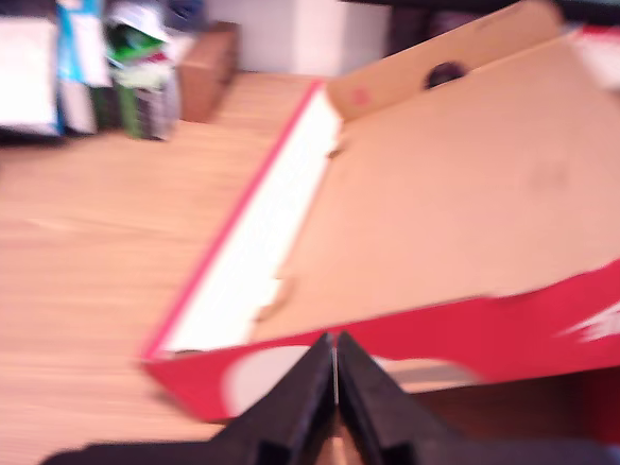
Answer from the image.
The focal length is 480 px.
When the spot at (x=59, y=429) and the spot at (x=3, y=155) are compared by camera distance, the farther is the spot at (x=3, y=155).
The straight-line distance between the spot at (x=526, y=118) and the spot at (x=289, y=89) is 12.3 inches.
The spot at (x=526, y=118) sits 12.4 inches from the camera.
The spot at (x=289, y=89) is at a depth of 22.2 inches.
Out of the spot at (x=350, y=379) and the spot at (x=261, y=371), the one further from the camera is the spot at (x=261, y=371).
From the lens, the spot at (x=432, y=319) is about 6.5 inches away.
